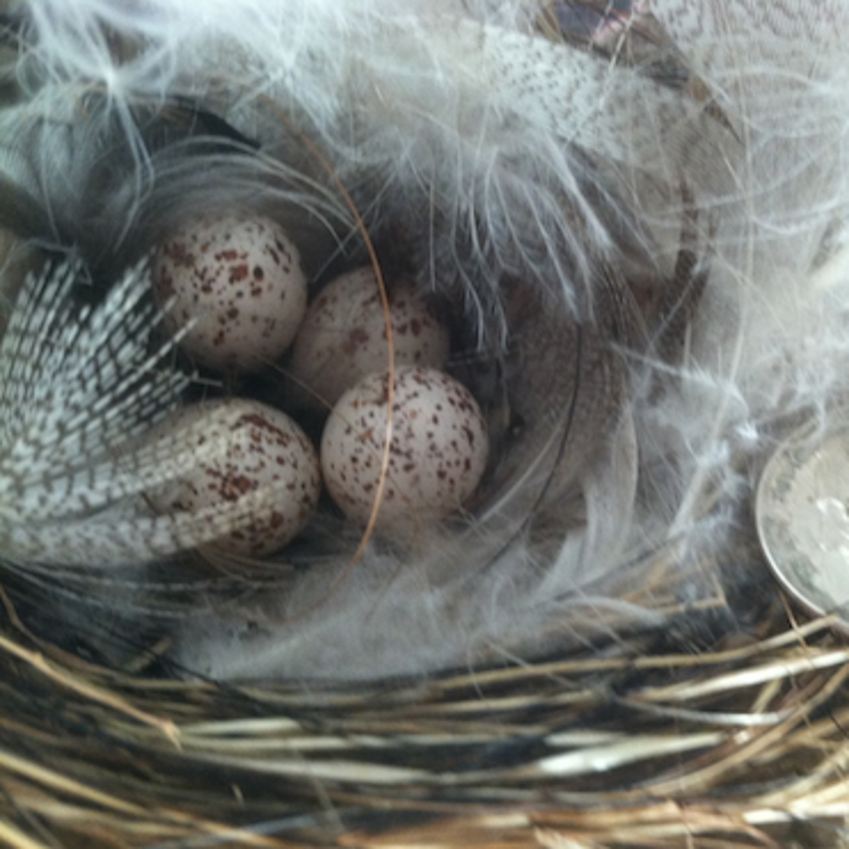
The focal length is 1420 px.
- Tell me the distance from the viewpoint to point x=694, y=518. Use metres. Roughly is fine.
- About 0.12 metres.
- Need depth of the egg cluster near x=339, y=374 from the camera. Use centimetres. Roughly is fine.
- About 13 centimetres.
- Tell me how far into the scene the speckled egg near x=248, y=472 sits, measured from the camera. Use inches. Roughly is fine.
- About 5 inches.
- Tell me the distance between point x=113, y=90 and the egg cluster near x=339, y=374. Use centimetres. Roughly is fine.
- About 3 centimetres.
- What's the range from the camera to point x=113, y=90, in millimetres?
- About 125 millimetres.
